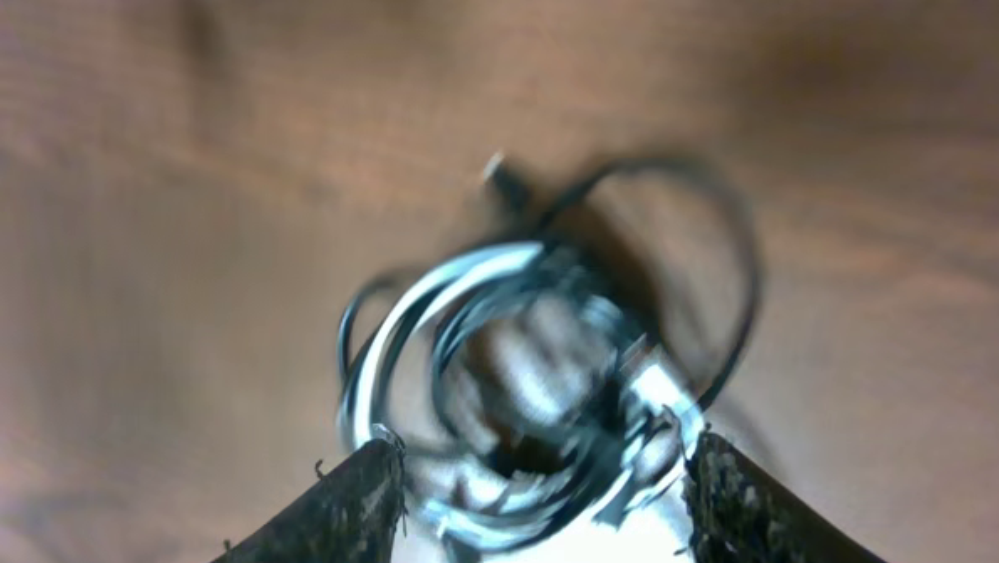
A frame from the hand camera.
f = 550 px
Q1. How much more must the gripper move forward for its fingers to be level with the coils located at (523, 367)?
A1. 0.12 meters along the approach axis.

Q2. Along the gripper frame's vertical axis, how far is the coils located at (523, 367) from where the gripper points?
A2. You'd move 0.05 meters down.

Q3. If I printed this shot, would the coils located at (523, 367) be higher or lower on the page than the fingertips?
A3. The coils located at (523, 367) is higher in the shot.

